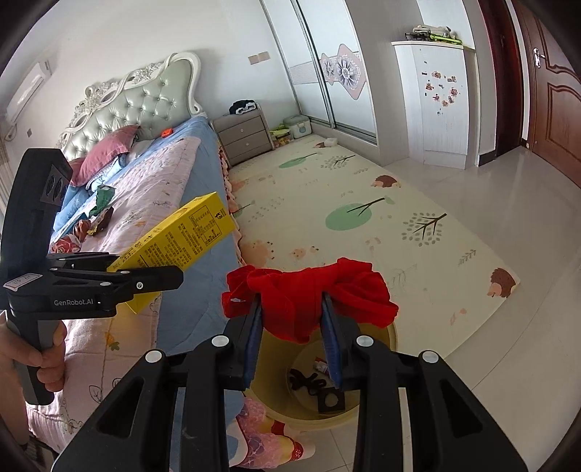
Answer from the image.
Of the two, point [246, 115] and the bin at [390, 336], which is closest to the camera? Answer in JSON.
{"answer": "bin at [390, 336]"}
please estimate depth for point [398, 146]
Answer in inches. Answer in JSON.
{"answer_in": 44.4}
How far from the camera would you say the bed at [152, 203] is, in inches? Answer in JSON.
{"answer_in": 13.0}
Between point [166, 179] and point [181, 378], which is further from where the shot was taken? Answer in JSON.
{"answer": "point [166, 179]"}
